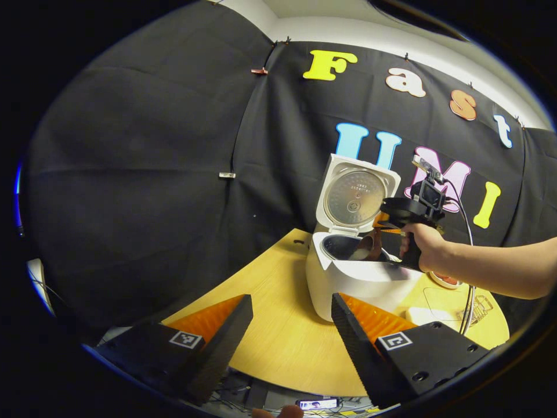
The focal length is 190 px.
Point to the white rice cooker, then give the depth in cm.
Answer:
(350, 283), 28.4 cm

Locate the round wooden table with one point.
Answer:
(278, 342)

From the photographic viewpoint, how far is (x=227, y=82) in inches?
26.83

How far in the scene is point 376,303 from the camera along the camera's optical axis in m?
0.30

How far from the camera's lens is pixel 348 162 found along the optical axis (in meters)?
0.46

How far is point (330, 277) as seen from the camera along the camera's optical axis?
318mm

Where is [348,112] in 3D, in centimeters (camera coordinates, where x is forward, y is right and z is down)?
(78.1, 34.6, -56.6)

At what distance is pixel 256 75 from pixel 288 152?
0.60 metres

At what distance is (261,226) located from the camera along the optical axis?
1041mm

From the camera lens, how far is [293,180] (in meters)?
0.93

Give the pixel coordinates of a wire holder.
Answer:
(479, 305)

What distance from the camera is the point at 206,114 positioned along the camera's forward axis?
0.67m

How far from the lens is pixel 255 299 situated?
0.40 m

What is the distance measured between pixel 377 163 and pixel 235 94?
0.82 meters

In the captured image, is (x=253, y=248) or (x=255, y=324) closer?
(x=255, y=324)

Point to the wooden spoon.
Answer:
(367, 248)

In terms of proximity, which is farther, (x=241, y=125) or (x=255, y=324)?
(x=241, y=125)

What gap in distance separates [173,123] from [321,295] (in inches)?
30.73

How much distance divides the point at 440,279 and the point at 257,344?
0.76 m

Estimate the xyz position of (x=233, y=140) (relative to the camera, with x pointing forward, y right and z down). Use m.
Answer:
(0.891, -0.239, -0.403)
